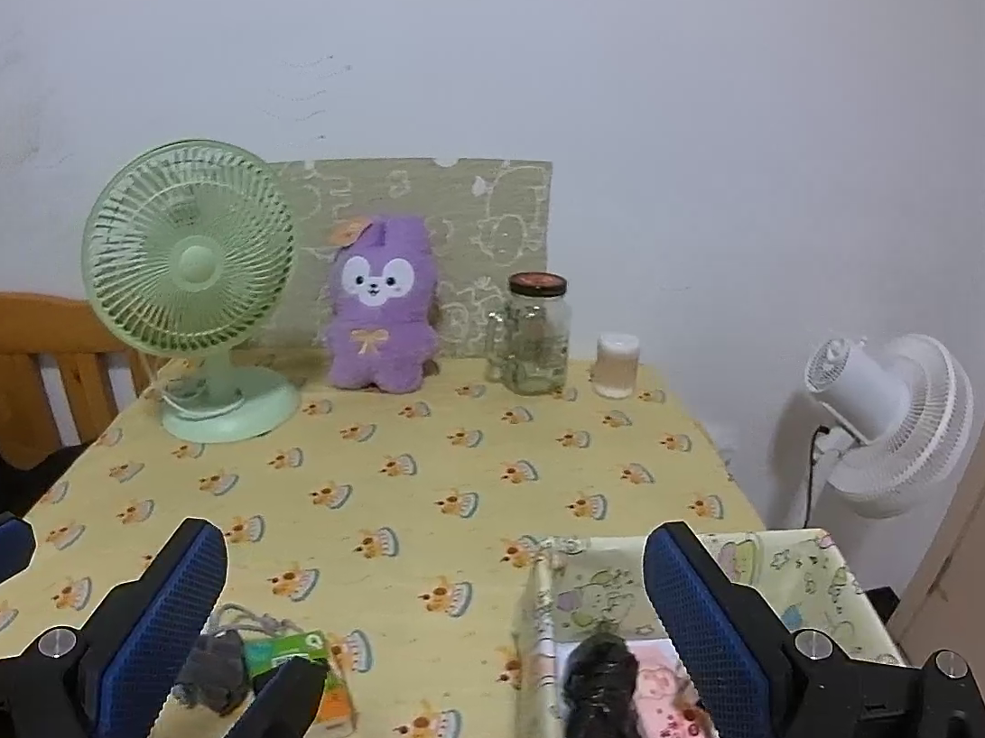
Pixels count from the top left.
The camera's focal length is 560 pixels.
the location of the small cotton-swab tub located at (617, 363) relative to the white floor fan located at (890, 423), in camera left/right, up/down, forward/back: 418 millimetres to the left, 83 millimetres up and 75 millimetres forward
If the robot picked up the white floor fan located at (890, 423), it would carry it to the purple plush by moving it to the left in the frame.
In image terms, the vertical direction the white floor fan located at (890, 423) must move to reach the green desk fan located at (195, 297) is up.
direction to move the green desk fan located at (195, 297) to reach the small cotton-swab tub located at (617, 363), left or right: right
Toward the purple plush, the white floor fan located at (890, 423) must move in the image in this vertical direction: up.
